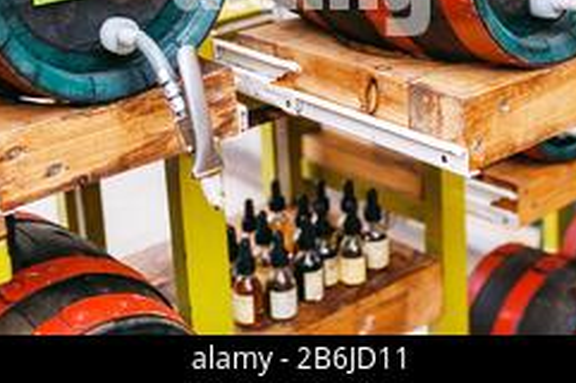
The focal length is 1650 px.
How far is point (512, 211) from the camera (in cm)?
224.6
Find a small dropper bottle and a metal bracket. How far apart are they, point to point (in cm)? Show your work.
Small dropper bottle: pixel (280, 283), depth ~ 214.5 cm
Metal bracket: pixel (328, 111), depth ~ 184.2 cm
Offset in the image plane ~ 25.0 cm
Depth offset = 214.5 - 184.2 = 30.3 cm
Straight-line distance = sqrt(offset in the image plane**2 + depth offset**2) = sqrt(25.0**2 + 30.3**2) = 39.3 cm
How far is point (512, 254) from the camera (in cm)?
249.1
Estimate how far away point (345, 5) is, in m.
1.823
